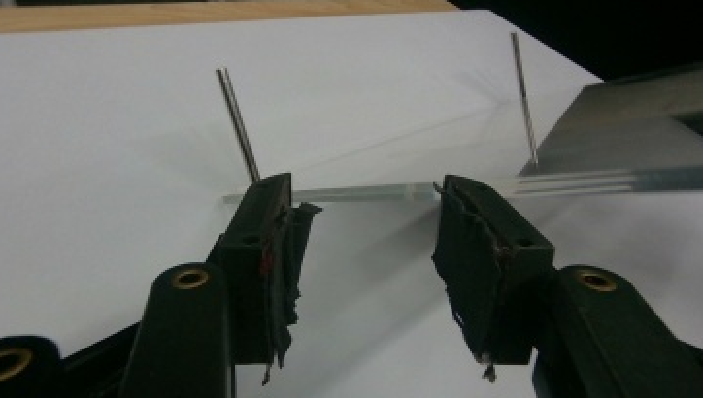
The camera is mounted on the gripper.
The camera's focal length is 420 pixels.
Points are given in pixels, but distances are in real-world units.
Estimate the distance that separates the spot at pixel column 100, row 274 and the spot at pixel column 490, row 53. Roughly is fine. Use a full sentence. The spot at pixel column 100, row 274 and the spot at pixel column 490, row 53 are 49 cm apart.
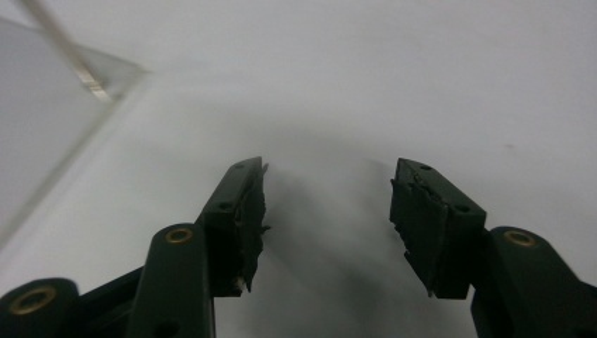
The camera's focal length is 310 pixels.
Estimate the distance that separates the spot at pixel column 355, row 51 and the spot at pixel column 563, row 37. Roughly is fine. Use a full sentence. The spot at pixel column 355, row 51 and the spot at pixel column 563, row 37 are 13 cm apart.
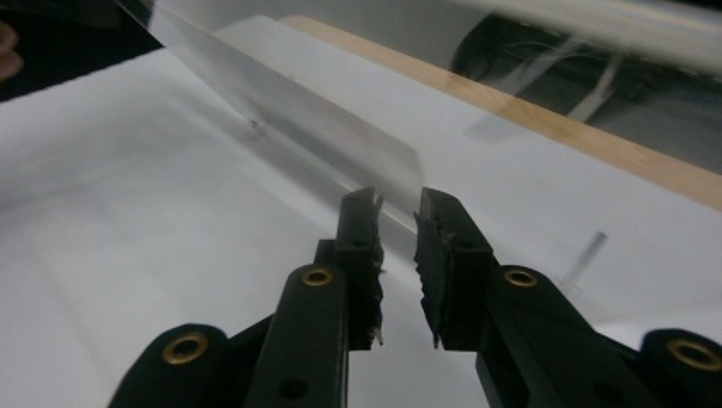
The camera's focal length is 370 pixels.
Estimate the distance that separates the spot at pixel column 234, row 347 and the spot at pixel column 358, row 332. Roughly is fine. Use a full sentence. The spot at pixel column 234, row 347 and the spot at pixel column 358, row 332 are 3 cm apart.
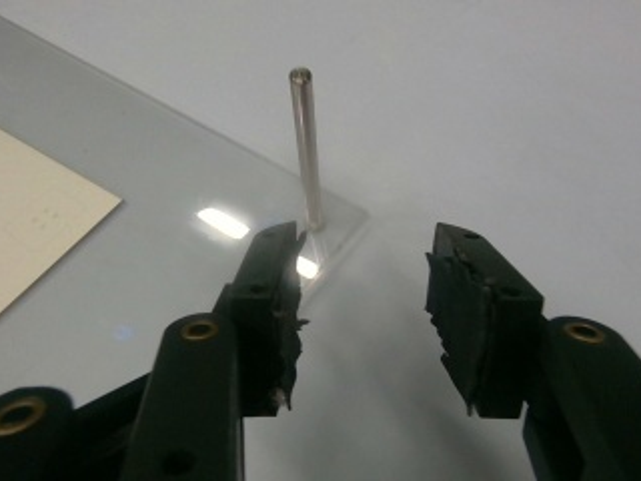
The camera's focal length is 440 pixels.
Estimate the distance that separates the spot at pixel column 177, row 29 and the spot at pixel column 47, row 21. Roughly is fine. Use a full sentence. The spot at pixel column 177, row 29 and the spot at pixel column 47, row 21 are 9 cm apart.
